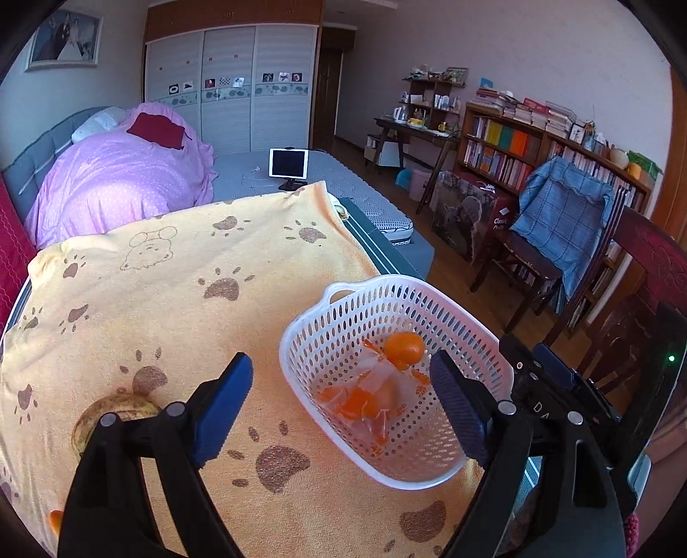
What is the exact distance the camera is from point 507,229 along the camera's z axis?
1332 mm

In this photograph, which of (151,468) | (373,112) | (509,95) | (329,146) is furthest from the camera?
(329,146)

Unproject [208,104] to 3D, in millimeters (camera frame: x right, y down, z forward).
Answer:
(-1727, -2338, 2550)

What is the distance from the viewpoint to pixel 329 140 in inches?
184.55

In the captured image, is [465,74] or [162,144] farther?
[465,74]

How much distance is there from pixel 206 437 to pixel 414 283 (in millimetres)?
228

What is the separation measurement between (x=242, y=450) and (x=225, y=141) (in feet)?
12.344

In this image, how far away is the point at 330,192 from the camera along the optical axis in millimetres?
1434

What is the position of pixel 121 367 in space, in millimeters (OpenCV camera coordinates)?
(-239, 92, 203)

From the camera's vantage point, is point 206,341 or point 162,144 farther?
point 162,144

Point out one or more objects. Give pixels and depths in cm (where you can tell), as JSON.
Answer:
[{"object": "crinkly orange-printed bag", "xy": [371, 397]}, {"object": "white basket", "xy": [387, 471]}, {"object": "paw-print blanket", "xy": [180, 310], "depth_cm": 27.0}, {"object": "loose orange", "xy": [404, 346], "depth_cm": 23.6}]

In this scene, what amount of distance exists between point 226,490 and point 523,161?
217.6cm

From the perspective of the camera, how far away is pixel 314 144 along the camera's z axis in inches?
166.78

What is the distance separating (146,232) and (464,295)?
1543 mm

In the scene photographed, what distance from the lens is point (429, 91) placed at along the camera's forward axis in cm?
226.8

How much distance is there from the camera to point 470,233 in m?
1.667

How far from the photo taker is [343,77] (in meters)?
4.052

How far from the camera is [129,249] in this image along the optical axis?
0.341 meters
